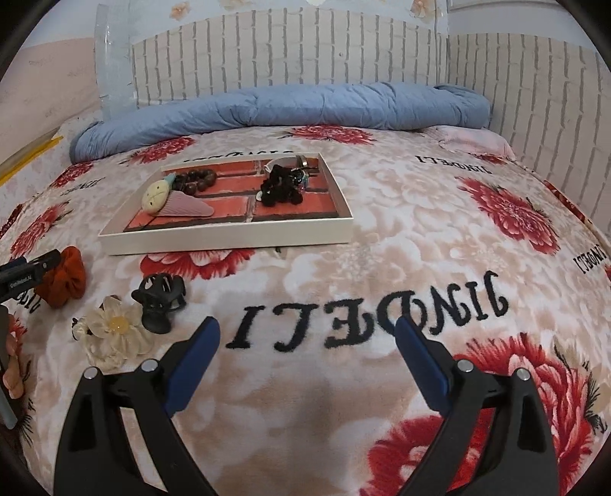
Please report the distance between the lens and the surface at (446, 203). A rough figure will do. 0.34 metres.
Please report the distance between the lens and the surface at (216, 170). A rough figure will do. 0.41 metres.
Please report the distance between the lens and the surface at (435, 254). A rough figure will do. 0.24 metres.
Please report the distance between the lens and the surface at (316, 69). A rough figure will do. 0.94 metres.
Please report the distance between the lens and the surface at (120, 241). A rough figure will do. 0.22 metres.
